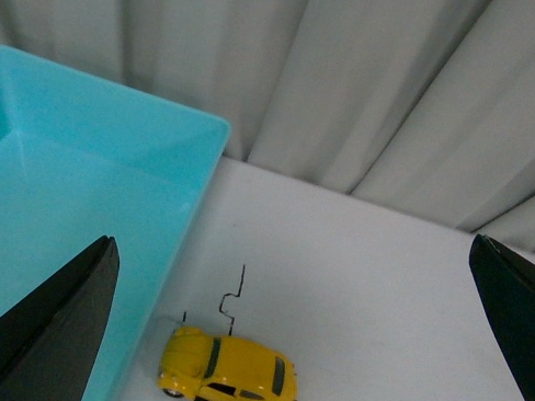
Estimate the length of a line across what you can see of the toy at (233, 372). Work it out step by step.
Real size ≈ 10.3 cm
Edge pixels: (163, 357), (296, 387)
Size in the image = √((296 − 163)² + (387 − 357)²) = 136 px
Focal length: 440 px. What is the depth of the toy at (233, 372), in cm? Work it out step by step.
Distance = focal length × real size / size in the image = 440 × 10.3 / 136 = 33.3 cm
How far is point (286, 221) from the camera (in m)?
0.472
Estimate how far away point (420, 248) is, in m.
0.488
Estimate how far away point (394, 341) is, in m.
0.401
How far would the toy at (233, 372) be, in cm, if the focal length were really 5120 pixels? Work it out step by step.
Distance = focal length × real size / size in the image = 5120 × 10.3 / 136 = 387.8 cm
